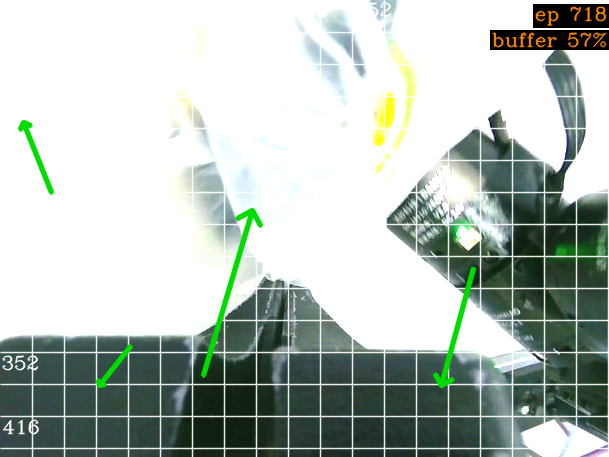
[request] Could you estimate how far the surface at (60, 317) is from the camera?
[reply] Close to 206 millimetres.
